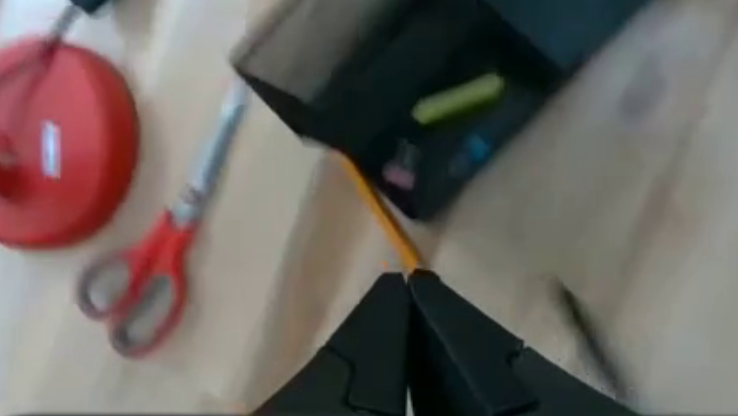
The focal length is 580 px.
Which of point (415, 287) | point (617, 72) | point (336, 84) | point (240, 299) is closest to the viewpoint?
point (415, 287)

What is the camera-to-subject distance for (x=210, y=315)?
1.215 ft

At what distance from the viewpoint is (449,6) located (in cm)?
26.4

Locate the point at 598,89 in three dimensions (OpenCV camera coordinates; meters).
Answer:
(0.124, -0.064, 0.311)

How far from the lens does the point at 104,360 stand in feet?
1.286

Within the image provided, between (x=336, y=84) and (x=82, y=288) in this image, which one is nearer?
(x=336, y=84)

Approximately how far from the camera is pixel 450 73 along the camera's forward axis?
325mm

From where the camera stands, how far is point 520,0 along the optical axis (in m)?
0.323

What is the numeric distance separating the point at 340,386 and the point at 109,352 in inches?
14.93

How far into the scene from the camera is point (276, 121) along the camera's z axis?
0.362 m

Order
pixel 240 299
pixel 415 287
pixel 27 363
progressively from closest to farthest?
pixel 415 287, pixel 240 299, pixel 27 363

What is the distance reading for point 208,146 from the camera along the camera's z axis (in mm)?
371

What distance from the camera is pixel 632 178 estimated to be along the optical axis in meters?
0.306

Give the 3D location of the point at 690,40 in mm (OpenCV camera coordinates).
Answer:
(168, -88, 300)

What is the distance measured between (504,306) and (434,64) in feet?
0.451

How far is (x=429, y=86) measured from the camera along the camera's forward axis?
0.322 m

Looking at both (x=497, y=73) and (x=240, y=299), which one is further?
(x=240, y=299)

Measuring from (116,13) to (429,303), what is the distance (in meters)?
0.390

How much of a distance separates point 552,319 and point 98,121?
0.304 meters

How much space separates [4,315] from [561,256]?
0.389 metres

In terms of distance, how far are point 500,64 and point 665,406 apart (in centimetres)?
20.0

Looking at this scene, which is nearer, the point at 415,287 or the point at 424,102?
the point at 415,287

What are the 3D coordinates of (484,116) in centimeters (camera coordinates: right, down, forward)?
(6.4, -5.1, 32.2)
